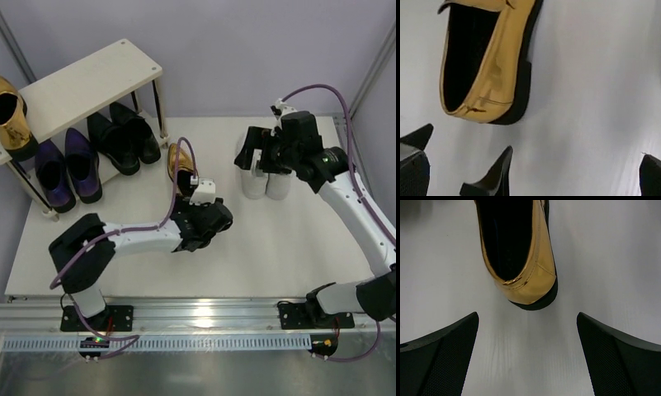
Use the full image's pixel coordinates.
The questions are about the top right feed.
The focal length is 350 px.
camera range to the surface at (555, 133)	418 mm
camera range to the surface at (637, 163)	376 mm
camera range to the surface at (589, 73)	402 mm
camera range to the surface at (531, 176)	429 mm
